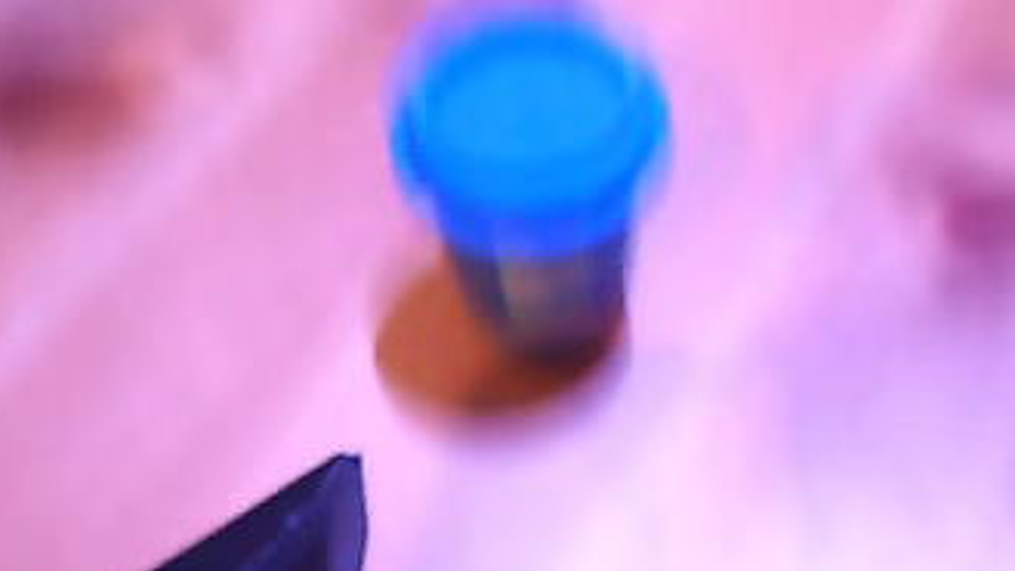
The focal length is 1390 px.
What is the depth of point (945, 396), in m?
0.194
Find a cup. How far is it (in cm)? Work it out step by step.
Location: (532, 131)
Opposite edges: (399, 169), (661, 169)
Span in the image = 661 - 399 = 262 px
True span ~ 3.3 cm
Distance from the camera = focal length * true span / span in the image = 1390 * 3.3 / 262 = 17.5 cm
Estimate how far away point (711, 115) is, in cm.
22.8
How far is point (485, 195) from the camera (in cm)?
16.6
